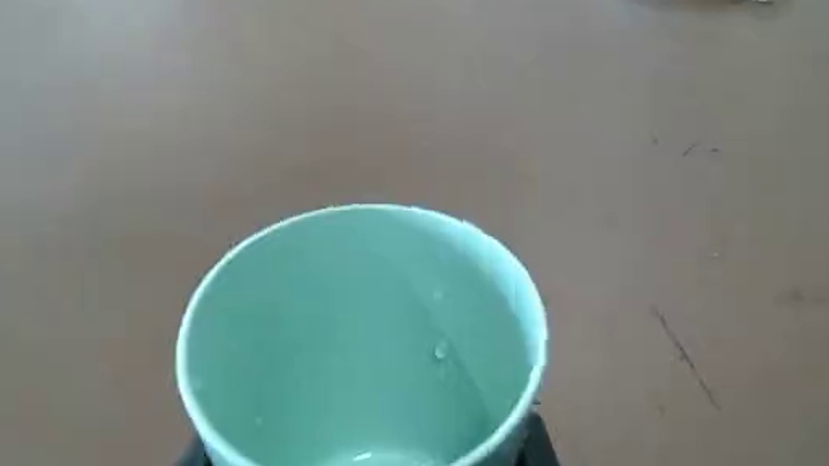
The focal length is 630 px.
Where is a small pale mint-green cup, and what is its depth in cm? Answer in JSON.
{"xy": [363, 347], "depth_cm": 15.9}
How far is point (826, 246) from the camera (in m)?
0.259
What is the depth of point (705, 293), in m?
0.240
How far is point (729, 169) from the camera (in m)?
0.298
